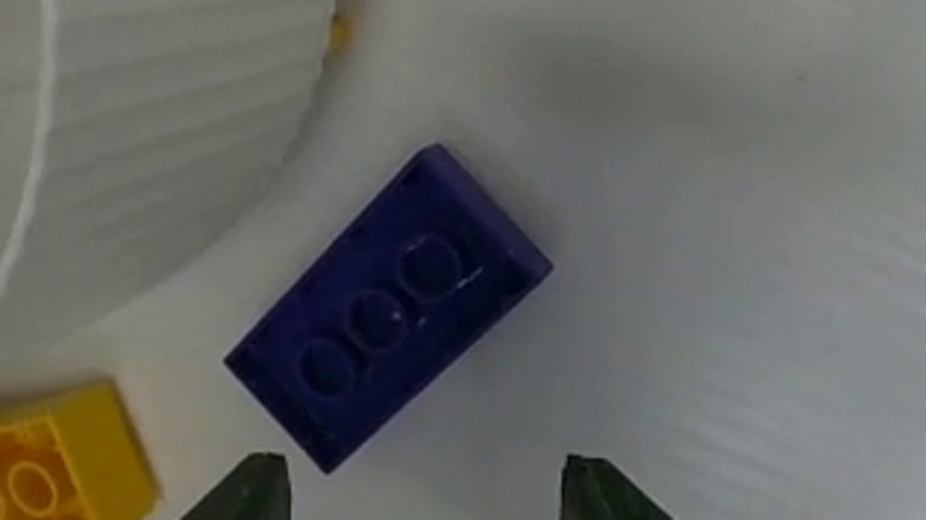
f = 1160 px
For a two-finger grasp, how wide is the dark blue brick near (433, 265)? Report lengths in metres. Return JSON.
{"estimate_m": 0.031}
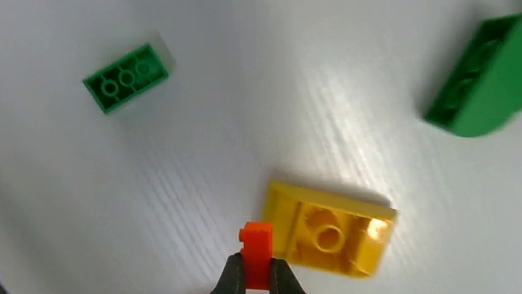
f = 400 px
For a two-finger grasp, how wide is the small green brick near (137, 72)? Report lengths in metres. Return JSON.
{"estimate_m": 0.016}
